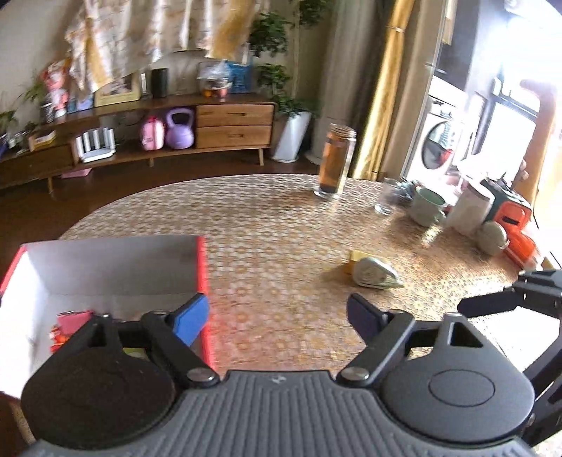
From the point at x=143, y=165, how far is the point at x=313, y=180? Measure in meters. Approx. 1.48 metres
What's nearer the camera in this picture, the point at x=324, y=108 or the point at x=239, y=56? The point at x=239, y=56
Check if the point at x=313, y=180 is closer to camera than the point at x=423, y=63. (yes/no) Yes
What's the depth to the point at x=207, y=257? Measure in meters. Approx. 0.43 metres
